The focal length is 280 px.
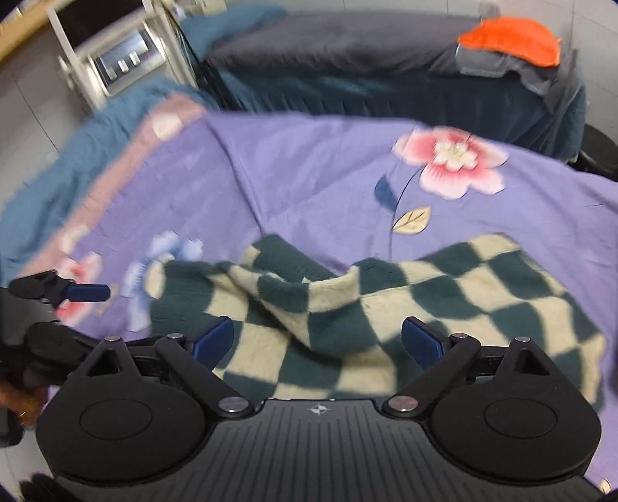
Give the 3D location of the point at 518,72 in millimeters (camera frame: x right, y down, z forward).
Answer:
(478, -430, 467)

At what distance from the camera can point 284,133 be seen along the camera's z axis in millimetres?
512

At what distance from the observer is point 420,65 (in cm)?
67.3

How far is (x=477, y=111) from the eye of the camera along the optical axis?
64.6 cm

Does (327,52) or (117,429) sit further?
(327,52)

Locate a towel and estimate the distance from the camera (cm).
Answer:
(510, 41), 50.1 cm

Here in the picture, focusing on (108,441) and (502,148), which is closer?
(108,441)

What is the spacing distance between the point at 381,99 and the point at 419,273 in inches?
31.60

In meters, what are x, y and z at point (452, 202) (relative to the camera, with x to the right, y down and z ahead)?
(0.158, -0.059, 0.315)

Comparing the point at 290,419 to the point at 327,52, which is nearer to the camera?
the point at 290,419

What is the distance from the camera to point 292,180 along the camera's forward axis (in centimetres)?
41.3

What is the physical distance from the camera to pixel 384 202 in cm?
33.0

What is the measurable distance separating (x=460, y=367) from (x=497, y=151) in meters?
0.413

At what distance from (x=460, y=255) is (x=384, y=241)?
78 mm

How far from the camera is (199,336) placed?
0.327 feet

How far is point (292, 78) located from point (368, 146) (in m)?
0.818

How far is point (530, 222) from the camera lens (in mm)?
277

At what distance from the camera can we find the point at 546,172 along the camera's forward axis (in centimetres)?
30.9

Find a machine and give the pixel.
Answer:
(120,62)
